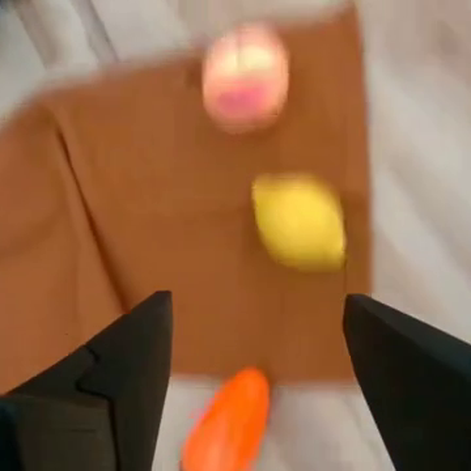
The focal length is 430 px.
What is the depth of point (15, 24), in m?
0.367
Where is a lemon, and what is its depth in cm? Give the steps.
Pixel: (297, 202)
Endpoints: (299, 175), (299, 268)
Size in pixels = 268 - 175 = 93 px
Physical size ≈ 5.1 cm
Distance from the camera = focal length × physical size / size in pixels = 430 × 5.1 / 93 = 23.6 cm
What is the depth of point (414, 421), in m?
0.078
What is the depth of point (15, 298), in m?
0.323
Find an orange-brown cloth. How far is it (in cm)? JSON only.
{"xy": [102, 217], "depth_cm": 30.0}
